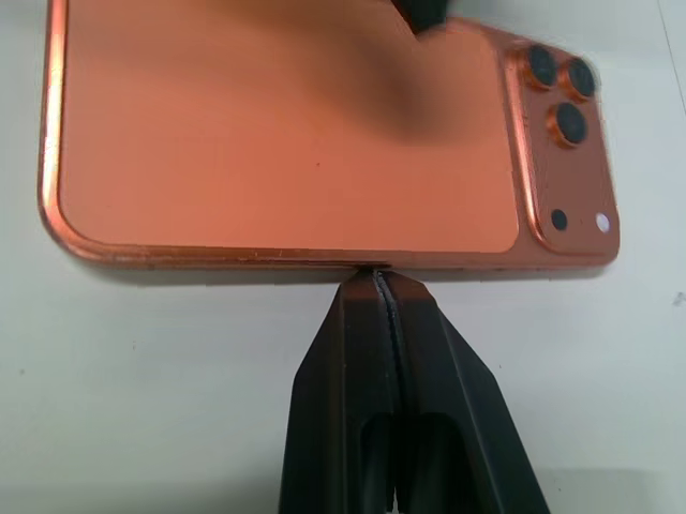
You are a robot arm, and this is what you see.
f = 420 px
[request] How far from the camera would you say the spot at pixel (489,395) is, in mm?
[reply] About 61 mm
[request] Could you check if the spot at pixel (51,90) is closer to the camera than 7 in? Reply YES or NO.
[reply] YES
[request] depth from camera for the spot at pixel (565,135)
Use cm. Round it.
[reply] About 13 cm
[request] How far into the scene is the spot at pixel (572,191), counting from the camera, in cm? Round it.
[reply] About 13 cm
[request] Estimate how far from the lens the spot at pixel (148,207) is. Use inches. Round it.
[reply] About 3 in
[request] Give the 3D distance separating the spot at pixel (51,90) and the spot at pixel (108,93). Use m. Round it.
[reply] About 0.01 m
